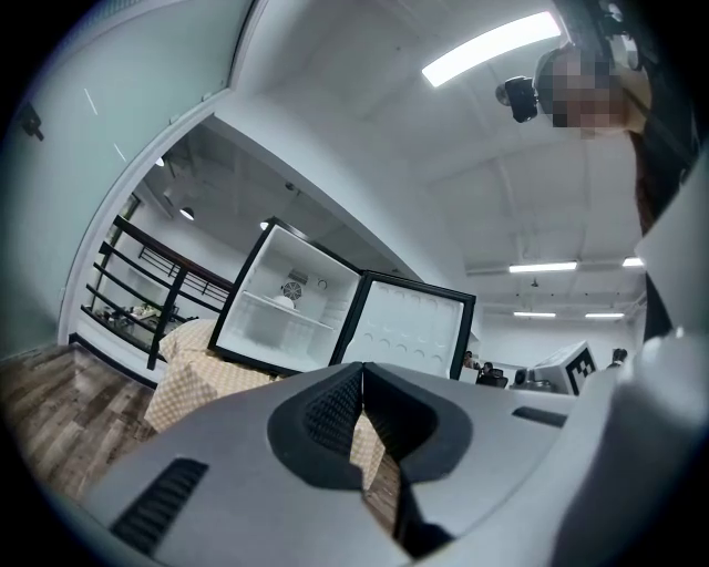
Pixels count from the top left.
pixel <415, 183> observed depth: 2.6 meters
pixel <398, 243> z-depth: 2.3 meters
distance from camera to pixel <469, 241>: 3.2 meters
